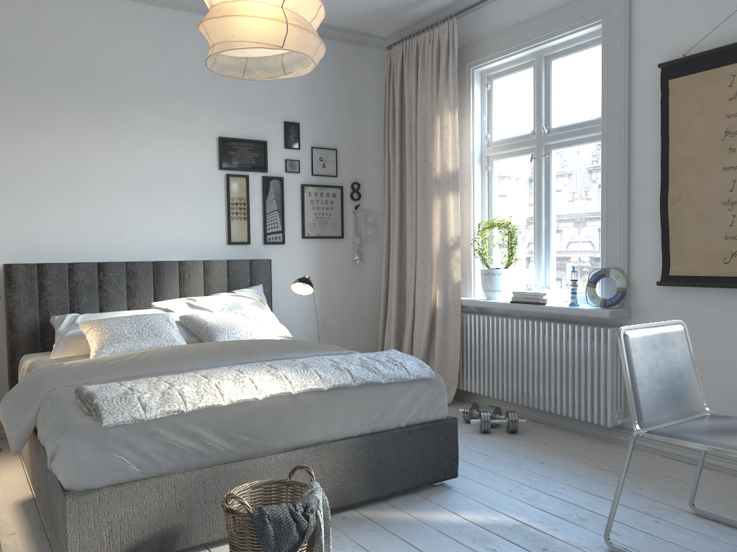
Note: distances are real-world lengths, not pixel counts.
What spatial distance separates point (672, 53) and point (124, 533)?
329 cm

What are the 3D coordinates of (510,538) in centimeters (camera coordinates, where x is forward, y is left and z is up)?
(238, -53, -94)

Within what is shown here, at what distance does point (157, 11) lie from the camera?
4259 millimetres

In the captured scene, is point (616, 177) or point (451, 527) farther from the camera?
point (616, 177)

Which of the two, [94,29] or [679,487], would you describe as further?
[94,29]

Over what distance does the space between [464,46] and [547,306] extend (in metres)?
1.99

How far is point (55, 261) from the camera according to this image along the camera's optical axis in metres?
3.98

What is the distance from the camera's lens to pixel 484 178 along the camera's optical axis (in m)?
4.52

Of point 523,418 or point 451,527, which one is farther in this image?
point 523,418

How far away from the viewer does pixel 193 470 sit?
2.26m

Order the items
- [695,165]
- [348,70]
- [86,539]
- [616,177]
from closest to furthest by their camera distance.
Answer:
[86,539]
[695,165]
[616,177]
[348,70]

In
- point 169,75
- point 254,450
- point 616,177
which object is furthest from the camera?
point 169,75

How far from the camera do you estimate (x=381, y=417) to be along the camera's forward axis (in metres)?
2.70

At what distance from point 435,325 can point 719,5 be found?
8.28ft

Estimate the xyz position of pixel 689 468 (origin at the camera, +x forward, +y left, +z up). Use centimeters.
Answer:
(311, -157, -89)

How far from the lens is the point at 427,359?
458 centimetres

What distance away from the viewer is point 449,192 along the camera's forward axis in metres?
4.40

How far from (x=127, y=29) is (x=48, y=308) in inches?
73.8

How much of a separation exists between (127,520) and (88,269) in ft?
7.23

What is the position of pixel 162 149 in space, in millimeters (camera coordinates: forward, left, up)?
(4307, 1392, 932)

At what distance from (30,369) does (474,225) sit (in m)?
2.91

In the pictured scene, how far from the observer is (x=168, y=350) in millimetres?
3145

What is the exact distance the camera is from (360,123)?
515cm
